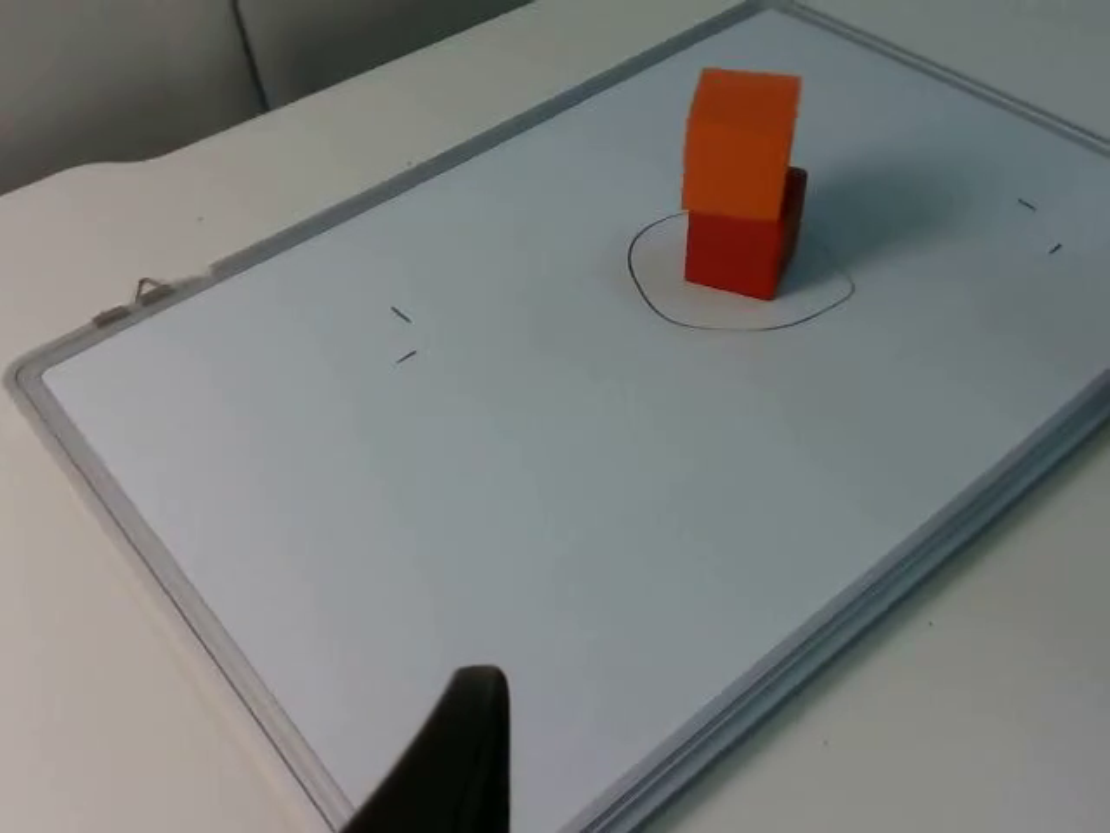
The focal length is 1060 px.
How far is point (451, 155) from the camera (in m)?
0.683
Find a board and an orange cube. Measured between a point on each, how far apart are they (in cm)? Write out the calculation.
Board: at (410, 450), depth ~ 51.3 cm
Orange cube: at (741, 111), depth ~ 50.7 cm
Gap across the image ~ 22.5 cm
Depth gap = 51.3 - 50.7 = 0.6 cm
Distance = sqrt(gap across the image**2 + depth gap**2) = sqrt(22.5**2 + 0.6**2) = 22.5 cm
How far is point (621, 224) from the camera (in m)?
0.622
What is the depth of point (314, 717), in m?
0.422
